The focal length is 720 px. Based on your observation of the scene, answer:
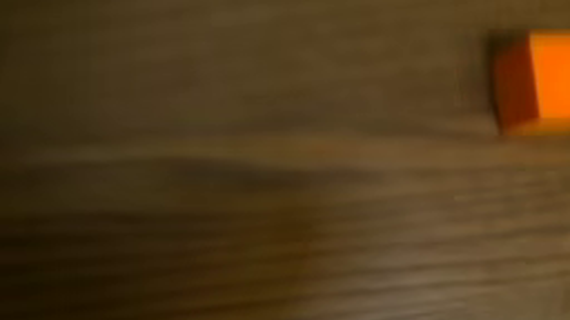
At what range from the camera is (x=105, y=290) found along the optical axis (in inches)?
7.91

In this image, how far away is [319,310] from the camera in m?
0.21

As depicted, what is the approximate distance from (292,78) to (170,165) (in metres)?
0.04

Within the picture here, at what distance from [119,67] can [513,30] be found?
12.6 centimetres

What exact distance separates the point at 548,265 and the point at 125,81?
141mm

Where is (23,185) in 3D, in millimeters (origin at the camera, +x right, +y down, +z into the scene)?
(-65, 7, 203)

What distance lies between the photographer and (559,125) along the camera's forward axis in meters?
0.22

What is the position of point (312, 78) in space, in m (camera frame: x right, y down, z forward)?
(0.009, -0.024, 0.224)

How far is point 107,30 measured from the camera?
0.22 meters

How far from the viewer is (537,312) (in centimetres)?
22.1

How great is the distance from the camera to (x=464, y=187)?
0.739 feet

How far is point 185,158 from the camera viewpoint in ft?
0.69

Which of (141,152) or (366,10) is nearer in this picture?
(141,152)

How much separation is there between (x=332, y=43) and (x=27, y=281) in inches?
4.25

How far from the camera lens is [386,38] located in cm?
23.2

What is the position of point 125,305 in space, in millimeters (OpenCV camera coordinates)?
(-41, 39, 201)

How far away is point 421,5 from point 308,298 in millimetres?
102

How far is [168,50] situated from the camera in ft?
0.71

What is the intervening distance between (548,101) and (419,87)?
0.137ft

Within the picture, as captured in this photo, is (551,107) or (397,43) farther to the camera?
(397,43)
